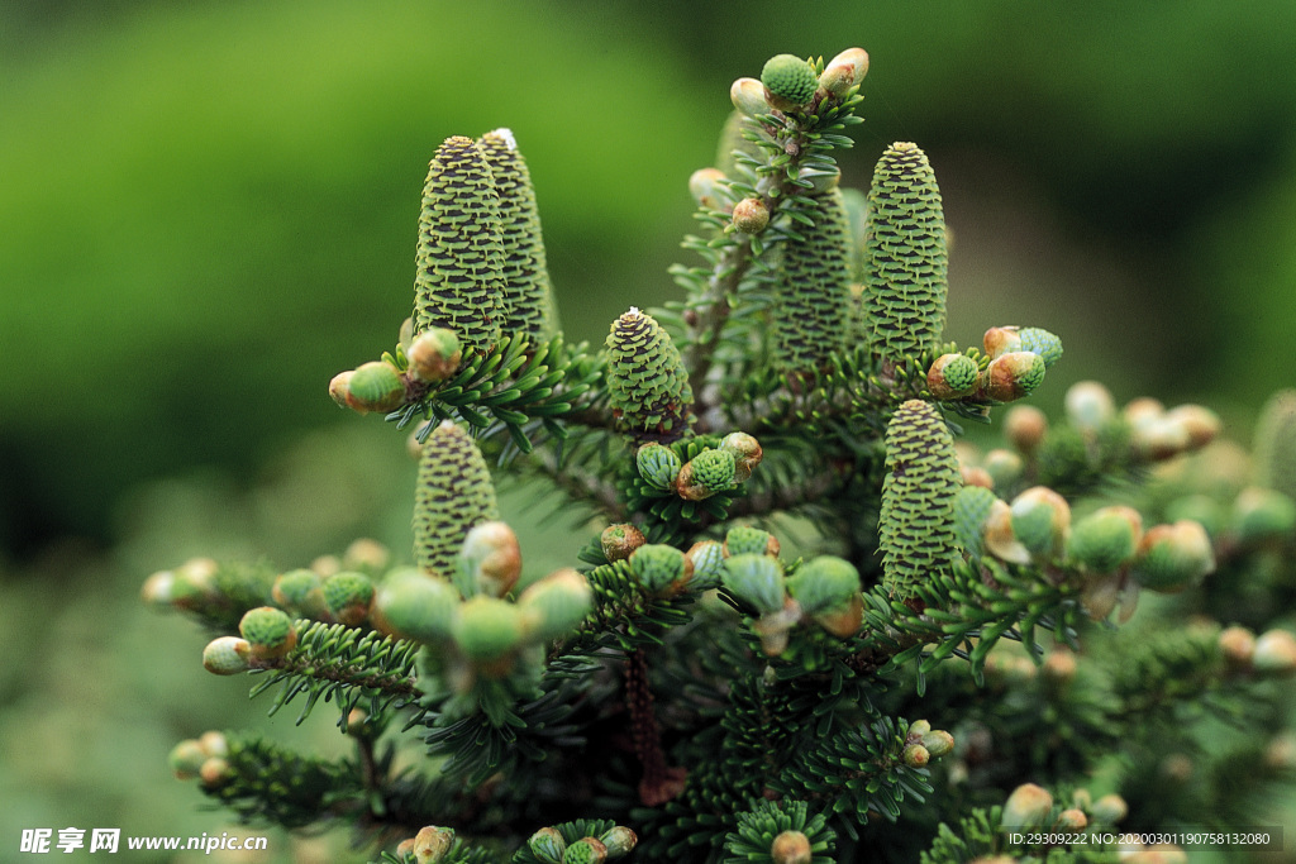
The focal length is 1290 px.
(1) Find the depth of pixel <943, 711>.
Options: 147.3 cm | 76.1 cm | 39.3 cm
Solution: 39.3 cm
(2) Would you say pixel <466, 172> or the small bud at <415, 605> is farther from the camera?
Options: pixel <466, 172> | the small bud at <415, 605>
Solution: pixel <466, 172>
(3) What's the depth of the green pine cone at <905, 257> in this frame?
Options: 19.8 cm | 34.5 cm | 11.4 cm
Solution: 34.5 cm
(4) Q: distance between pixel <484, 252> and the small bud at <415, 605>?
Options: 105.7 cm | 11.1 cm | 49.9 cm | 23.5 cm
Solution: 11.1 cm
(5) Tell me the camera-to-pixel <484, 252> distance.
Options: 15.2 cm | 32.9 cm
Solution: 32.9 cm
